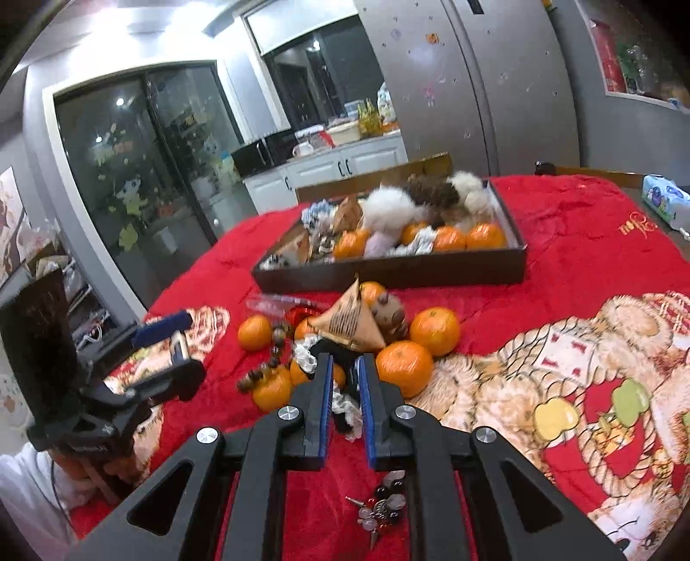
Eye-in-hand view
### How far does the camera sit from the black-and-white scrunchie seen at 345,410, in centimetres? Just the number.
13.5

### What's the distance from my viewpoint to the tray seen at 388,272, in centimetres? Just the number.
25.7

### How far does the camera sit from point 180,248, in centimetres? Just the number.
157.5

### Where along the depth axis is point 565,216, counting from the camera, in centimetres? Just the number.
26.4

### how much farther is point 131,186 compared to point 275,436
Answer in centimetres. Just the number.
110.2

